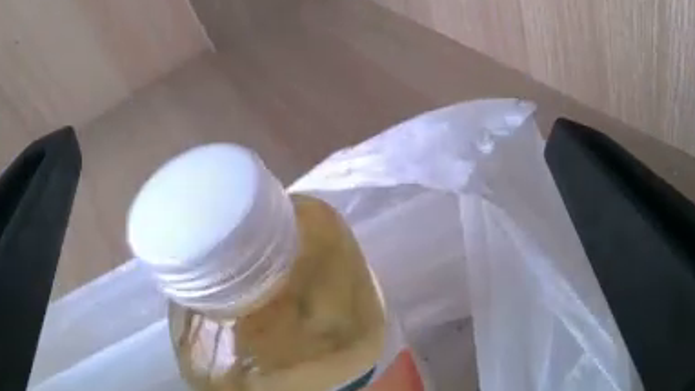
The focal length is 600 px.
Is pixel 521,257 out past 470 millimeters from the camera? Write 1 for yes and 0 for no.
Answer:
0
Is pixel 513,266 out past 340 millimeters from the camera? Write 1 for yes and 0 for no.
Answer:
0
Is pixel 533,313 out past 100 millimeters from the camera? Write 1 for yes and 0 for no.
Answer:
1
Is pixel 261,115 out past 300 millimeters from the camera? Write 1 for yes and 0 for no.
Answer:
1
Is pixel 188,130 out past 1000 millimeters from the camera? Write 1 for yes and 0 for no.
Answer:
0
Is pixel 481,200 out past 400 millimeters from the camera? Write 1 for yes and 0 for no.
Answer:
0
